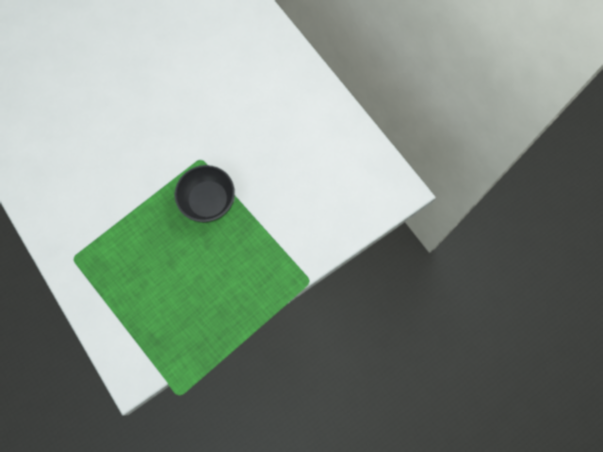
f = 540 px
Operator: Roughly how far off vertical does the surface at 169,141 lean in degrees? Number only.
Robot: 90
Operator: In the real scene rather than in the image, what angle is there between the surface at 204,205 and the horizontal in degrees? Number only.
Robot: 0
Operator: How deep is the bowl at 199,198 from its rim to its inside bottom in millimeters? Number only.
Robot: 27
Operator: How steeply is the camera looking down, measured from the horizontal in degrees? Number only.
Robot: 73
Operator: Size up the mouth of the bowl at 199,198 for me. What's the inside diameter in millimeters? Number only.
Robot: 86
